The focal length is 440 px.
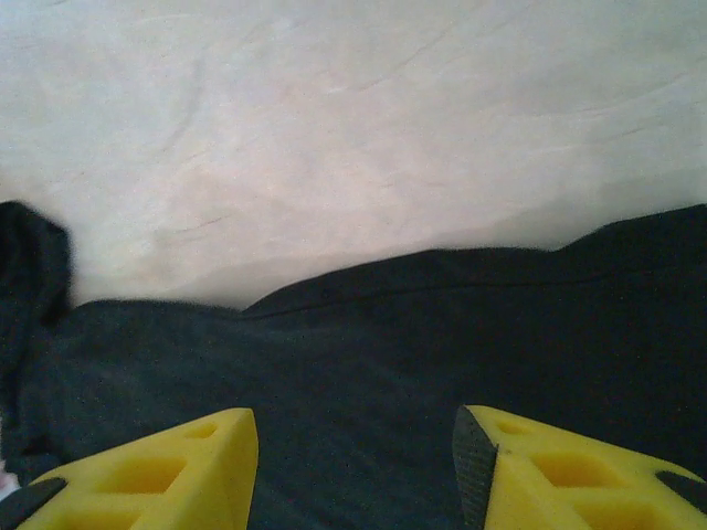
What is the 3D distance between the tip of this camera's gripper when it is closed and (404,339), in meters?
0.10

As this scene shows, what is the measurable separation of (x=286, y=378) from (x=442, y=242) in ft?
0.38

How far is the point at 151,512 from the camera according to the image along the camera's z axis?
56mm

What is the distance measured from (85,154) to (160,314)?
4.79 inches

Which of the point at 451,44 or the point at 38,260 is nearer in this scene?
the point at 451,44

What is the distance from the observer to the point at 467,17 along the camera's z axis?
5.85 inches

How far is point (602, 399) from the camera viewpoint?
0.501 ft

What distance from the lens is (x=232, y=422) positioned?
3.19 inches

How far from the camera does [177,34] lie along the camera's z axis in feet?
0.73

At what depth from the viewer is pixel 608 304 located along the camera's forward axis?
0.476ft

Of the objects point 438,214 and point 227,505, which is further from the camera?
point 438,214

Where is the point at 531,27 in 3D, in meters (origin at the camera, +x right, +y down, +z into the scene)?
(0.059, -0.078, 0.139)

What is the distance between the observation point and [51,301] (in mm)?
355

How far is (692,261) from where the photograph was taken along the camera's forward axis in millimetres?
131

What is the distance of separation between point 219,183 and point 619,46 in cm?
18.2

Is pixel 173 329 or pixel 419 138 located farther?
pixel 173 329

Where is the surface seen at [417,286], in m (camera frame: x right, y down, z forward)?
(0.028, 0.008, 0.180)

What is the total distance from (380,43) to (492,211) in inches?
3.06

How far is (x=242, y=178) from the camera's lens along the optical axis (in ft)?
0.72

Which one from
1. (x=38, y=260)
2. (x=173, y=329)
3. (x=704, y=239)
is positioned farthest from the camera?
(x=38, y=260)

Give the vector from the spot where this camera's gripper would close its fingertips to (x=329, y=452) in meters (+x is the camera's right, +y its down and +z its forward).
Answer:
(-0.011, 0.063, 0.136)

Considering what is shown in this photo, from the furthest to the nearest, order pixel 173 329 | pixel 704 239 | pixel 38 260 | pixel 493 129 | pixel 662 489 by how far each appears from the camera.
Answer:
pixel 38 260, pixel 173 329, pixel 493 129, pixel 704 239, pixel 662 489

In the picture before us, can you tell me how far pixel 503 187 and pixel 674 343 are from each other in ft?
0.24

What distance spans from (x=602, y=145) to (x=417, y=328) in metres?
0.10

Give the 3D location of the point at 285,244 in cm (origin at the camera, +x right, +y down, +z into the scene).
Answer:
(-3.1, -1.1, 21.5)

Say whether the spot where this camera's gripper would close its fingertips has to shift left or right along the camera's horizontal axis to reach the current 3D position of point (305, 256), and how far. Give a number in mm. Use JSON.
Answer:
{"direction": "left", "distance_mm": 22}

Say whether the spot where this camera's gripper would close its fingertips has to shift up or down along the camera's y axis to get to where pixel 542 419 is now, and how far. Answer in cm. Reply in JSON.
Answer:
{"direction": "down", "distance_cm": 2.3}
